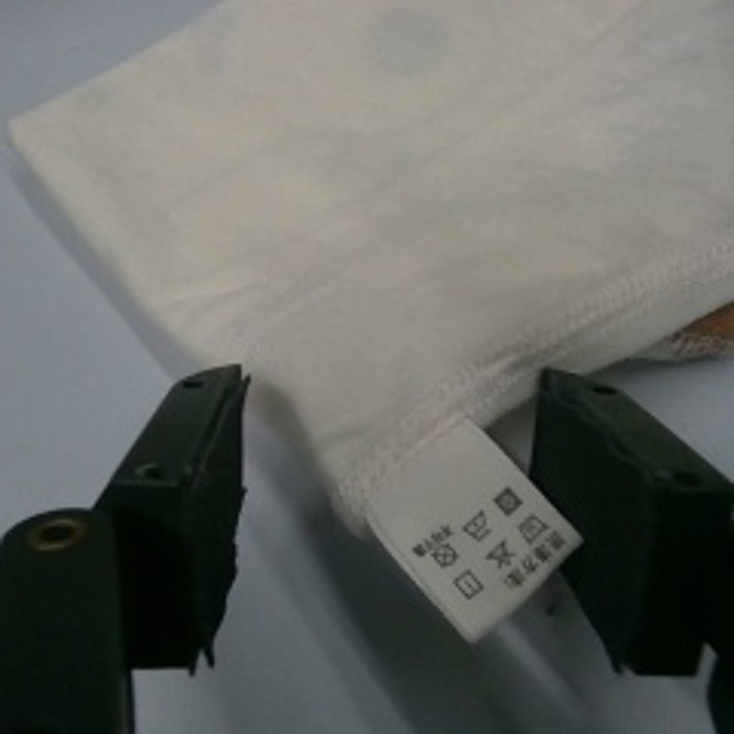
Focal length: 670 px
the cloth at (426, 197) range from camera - 129 mm
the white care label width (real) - 19 mm
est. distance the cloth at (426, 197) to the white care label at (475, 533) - 76 mm
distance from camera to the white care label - 73 mm
